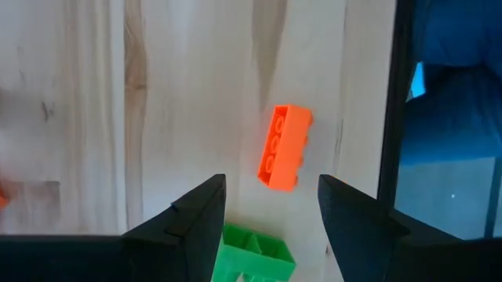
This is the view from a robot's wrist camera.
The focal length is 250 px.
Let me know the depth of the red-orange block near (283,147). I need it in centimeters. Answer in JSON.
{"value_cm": 18.3}
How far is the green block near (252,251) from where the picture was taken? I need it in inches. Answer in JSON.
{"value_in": 7.9}
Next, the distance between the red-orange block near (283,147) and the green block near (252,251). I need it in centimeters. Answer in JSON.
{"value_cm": 8.6}
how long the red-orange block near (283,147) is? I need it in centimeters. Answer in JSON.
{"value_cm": 6.2}
